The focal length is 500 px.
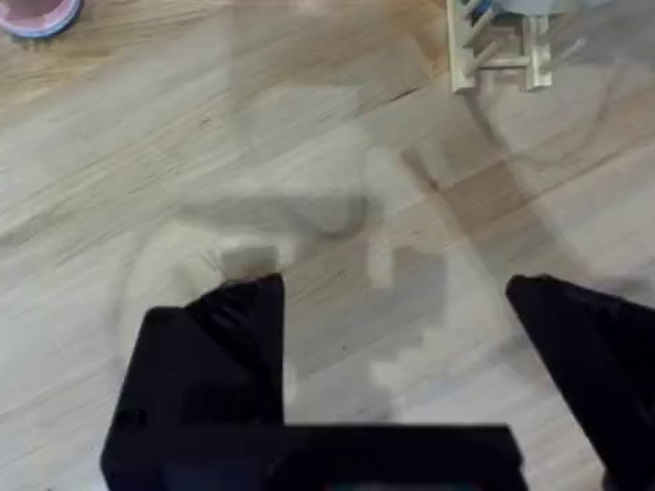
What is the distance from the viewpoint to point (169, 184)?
16.49 inches

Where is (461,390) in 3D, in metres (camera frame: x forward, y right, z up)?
(0.446, 0.117, -0.127)

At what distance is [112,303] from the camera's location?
41.0cm

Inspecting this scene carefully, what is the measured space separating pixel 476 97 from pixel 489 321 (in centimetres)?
19.8

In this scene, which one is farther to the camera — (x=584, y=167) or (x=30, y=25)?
(x=584, y=167)

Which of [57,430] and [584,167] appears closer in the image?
[57,430]

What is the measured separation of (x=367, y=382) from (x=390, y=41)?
0.300 m

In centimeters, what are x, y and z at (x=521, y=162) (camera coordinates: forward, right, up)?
(45.9, 17.2, 7.3)

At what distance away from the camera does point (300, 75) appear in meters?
0.436

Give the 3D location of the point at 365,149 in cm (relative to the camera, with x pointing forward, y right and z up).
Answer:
(44.2, 3.2, 8.4)

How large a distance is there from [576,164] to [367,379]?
0.267 metres

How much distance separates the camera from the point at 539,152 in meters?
0.461

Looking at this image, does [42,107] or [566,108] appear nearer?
[42,107]

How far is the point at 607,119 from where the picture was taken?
471 mm

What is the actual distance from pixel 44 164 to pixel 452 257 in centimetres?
36.2

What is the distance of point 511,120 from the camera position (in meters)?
0.459

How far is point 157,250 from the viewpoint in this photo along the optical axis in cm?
41.6

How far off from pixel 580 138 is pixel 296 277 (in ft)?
0.928

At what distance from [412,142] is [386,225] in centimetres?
7.7

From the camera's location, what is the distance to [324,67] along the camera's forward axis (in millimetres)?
439

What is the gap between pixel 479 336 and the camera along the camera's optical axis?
44.8 cm
